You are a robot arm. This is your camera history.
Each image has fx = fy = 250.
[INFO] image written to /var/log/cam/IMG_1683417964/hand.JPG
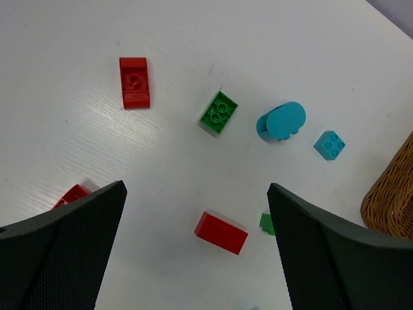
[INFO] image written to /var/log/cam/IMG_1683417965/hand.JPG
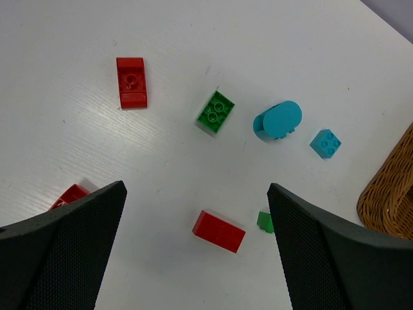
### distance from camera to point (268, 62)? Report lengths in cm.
36.5 cm

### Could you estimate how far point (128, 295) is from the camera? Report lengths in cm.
31.2 cm

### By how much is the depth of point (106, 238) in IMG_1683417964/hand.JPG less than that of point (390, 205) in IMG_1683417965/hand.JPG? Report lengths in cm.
22.1 cm

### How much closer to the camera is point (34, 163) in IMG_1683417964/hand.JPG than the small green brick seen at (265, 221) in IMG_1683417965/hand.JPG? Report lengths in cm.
5.6 cm

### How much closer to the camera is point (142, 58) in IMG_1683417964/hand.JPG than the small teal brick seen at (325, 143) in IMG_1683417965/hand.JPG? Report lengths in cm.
6.8 cm

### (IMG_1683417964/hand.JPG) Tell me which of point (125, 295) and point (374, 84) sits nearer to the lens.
point (125, 295)

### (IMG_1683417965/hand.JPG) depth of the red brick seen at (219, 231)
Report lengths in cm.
32.6 cm

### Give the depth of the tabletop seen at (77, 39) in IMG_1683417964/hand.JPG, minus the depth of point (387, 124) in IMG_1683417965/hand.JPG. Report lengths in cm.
-12.3 cm

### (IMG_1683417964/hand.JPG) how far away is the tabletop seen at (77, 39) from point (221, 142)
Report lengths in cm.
21.7 cm

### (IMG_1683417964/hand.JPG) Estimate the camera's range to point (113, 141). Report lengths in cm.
30.8 cm

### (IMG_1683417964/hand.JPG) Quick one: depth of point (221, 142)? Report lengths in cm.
34.2 cm

